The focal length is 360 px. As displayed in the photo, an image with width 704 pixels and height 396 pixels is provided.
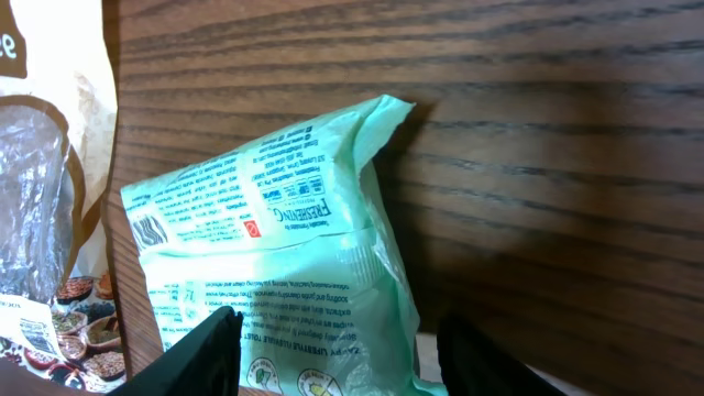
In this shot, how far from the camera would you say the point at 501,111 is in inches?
3.31

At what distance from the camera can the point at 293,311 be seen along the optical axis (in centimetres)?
9.2

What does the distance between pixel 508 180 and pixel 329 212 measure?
44 mm

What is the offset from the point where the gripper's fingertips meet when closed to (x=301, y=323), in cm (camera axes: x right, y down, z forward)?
(-1.2, -0.2, -0.4)

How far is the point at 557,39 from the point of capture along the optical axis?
7.6cm

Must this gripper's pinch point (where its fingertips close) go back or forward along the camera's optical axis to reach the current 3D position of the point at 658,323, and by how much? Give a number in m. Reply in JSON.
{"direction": "back", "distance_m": 0.018}

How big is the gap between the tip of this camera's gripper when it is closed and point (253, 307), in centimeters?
2.7

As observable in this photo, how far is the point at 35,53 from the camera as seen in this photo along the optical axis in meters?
0.153

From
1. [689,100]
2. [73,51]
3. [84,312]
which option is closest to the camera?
[689,100]

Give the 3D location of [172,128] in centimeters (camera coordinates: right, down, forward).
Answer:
(-7.1, -2.7, 14.3)

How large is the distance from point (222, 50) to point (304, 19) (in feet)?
0.115

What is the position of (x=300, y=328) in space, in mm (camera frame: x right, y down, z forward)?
(-12, 34, 91)

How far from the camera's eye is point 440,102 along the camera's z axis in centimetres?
9.1

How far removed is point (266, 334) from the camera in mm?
98

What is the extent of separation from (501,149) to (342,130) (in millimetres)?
39

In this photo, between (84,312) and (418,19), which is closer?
(418,19)

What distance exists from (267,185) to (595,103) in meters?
0.075

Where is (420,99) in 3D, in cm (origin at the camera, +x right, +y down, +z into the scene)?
(1.9, -2.5, 9.3)

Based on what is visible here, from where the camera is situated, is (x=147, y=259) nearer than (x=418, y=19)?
No

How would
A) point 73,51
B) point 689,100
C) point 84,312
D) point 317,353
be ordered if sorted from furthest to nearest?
1. point 84,312
2. point 73,51
3. point 317,353
4. point 689,100

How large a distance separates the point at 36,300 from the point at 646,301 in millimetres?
236

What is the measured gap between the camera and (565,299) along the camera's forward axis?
0.084 metres

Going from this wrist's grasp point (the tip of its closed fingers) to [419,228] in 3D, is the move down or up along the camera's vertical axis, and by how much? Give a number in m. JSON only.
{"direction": "up", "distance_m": 0.026}

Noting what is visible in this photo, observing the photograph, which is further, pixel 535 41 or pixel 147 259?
pixel 147 259

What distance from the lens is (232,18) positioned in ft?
0.388

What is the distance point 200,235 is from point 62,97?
11.0cm

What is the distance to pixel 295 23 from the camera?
107 millimetres
